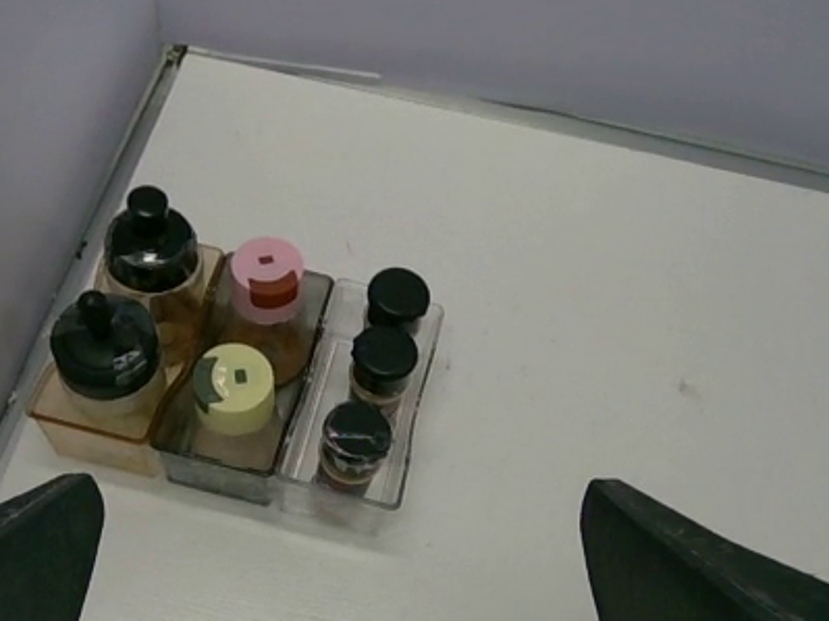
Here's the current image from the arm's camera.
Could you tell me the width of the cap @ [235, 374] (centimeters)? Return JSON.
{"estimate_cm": 4.5}
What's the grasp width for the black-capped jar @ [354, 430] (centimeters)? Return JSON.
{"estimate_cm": 4.0}
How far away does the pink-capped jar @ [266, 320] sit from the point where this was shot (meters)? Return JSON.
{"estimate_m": 0.528}
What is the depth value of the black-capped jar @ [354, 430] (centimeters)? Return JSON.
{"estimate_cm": 47.3}
